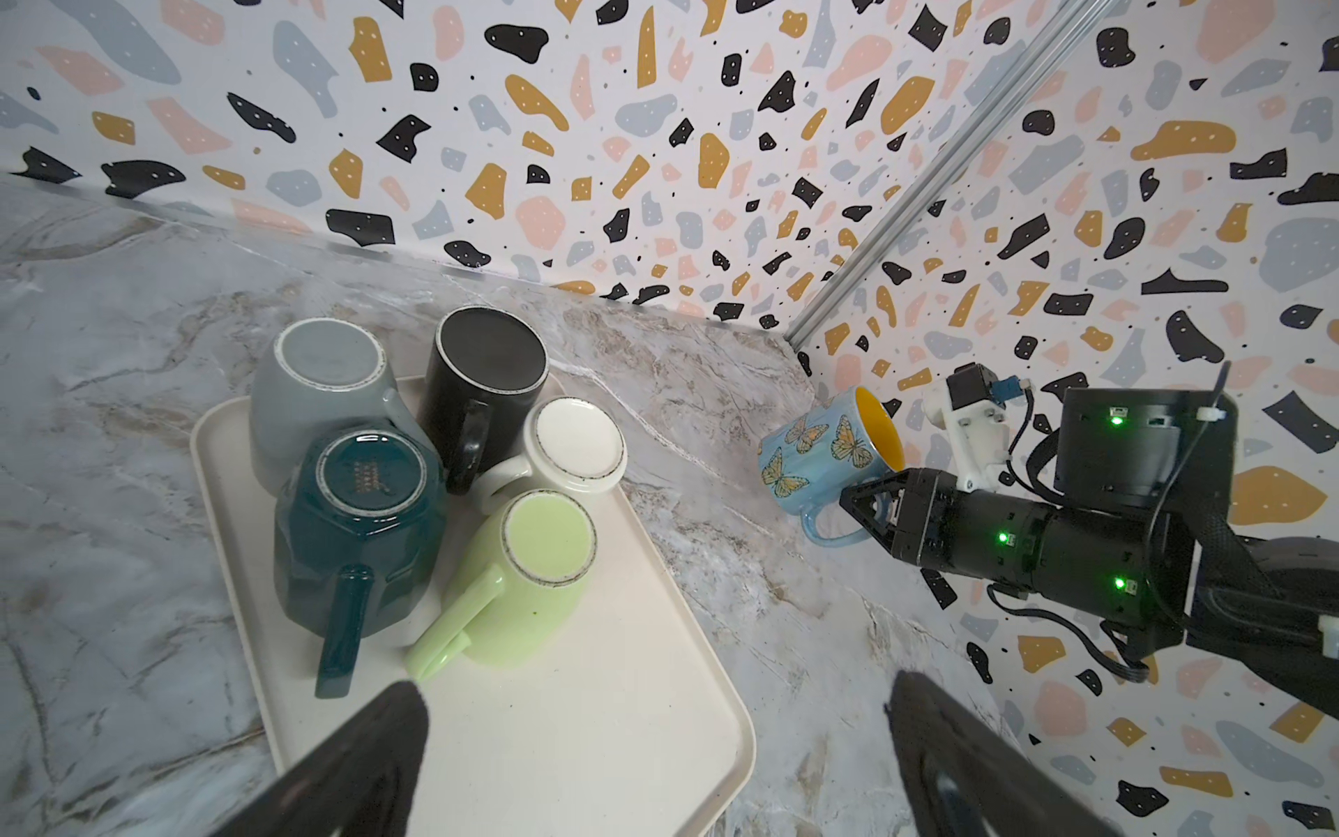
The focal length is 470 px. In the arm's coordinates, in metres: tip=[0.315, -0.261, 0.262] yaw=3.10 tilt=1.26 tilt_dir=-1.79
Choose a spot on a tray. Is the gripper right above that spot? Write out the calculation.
Tray: pixel (579, 732)
Where the gripper would land: (439, 823)
Error right in the picture ≈ 0.074 m
Error up in the picture ≈ 0.049 m
Picture right, in the arm's axes = (cos(yaw), sin(yaw)) = (cos(3.10), sin(3.10)) = (-0.999, 0.042)
Picture up, in the arm's axes = (-sin(yaw), cos(yaw)) = (-0.042, -0.999)
Move = error right × picture right + error up × picture up = 0.074 × (-0.999, 0.042) + 0.049 × (-0.042, -0.999) = (-0.076, -0.046) m
Target = tip + move = (0.315, -0.261) + (-0.076, -0.046) = (0.239, -0.307) m
Distance to move = √((-0.076)² + (-0.046)²) = 0.089 m
Lined up (within 0.02 m)? 0.089 ≥ 0.02, so no
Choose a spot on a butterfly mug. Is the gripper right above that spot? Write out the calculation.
Butterfly mug: pixel (826, 441)
Where the gripper would land: (439, 823)
Error right in the picture ≈ 0.228 m
Error up in the picture ≈ 0.251 m
Picture right, in the arm's axes = (cos(yaw), sin(yaw)) = (cos(3.10), sin(3.10)) = (-0.999, 0.042)
Picture up, in the arm's axes = (-sin(yaw), cos(yaw)) = (-0.042, -0.999)
Move = error right × picture right + error up × picture up = 0.228 × (-0.999, 0.042) + 0.251 × (-0.042, -0.999) = (-0.238, -0.241) m
Target = tip + move = (0.315, -0.261) + (-0.238, -0.241) = (0.077, -0.502) m
Distance to move = √((-0.238)² + (-0.241)²) = 0.339 m
Lined up (within 0.02 m)? 0.339 ≥ 0.02, so no
